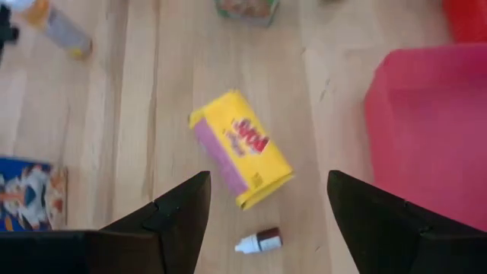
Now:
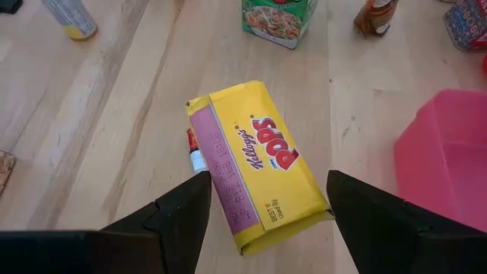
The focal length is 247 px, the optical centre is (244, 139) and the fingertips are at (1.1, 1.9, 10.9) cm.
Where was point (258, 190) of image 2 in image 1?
[245, 169]
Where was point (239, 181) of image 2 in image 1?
[232, 167]
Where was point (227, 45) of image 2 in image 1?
[208, 34]
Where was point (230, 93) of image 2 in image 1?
[215, 108]
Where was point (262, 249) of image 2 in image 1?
[254, 204]
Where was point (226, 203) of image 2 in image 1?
[227, 181]
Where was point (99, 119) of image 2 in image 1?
[119, 125]
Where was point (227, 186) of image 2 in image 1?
[225, 170]
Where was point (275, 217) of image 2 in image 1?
[258, 183]
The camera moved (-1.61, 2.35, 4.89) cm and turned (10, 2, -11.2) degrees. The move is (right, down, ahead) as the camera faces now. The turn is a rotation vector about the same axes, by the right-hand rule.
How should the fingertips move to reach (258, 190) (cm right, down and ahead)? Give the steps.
In image 1: (245, 169)
Lens distortion: small
Corrected for the turn = (245, 169) rotated by (-10, -2, 11.2) degrees = (226, 213)
Shift in x = 226 - 258 = -32 px
Pixels from centre = 226 - 244 = -18 px
Depth = (focal length · move right - pixels from centre · move ahead) / shift = (247 · (-1.61) - (-18) · 4.89) / (-32) = (-397.67 - (-88.02)) / (-32) = -309.65 / (-32) = 9.7 cm
Right of the camera = (x - centre x) · depth / focal length = (258 - 244) · 9.7 / 247 = 0.5 cm
Down from the camera = (y - centre y) · depth / focal length = (190 - 139) · 9.7 / 247 = 2.0 cm
From the fingertips = (right, down, depth) - fingertips = (0.5, 2.0, 9.7) - (1.1, 1.9, 10.9) = (-0.6, 0.1, -1.2) cm
Would the fingertips close on that exact spot? yes
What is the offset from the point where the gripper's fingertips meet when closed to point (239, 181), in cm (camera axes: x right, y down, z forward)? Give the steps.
In image 1: (232, 167)
Lens distortion: small
Corrected for the turn = (232, 167) rotated by (-10, -2, 11.2) degrees = (213, 208)
Shift in y = 208 - 181 = 27 px
Pixels from centre = 208 - 139 = 69 px
Depth = (focal length · move down - pixels from centre · move ahead) / shift = (247 · 2.35 - 69 · 4.89) / 27 = (580.45 - 337.41) / 27 = 243.04 / 27 = 9.0 cm
Right of the camera = (x - centre x) · depth / focal length = (239 - 244) · 9.0 / 247 = -0.2 cm
Down from the camera = (y - centre y) · depth / focal length = (181 - 139) · 9.0 / 247 = 1.5 cm
From the fingertips = (right, down, depth) - fingertips = (-0.2, 1.5, 9.0) - (1.1, 1.9, 10.9) = (-1.3, -0.4, -1.9) cm
Would the fingertips close on that exact spot? yes
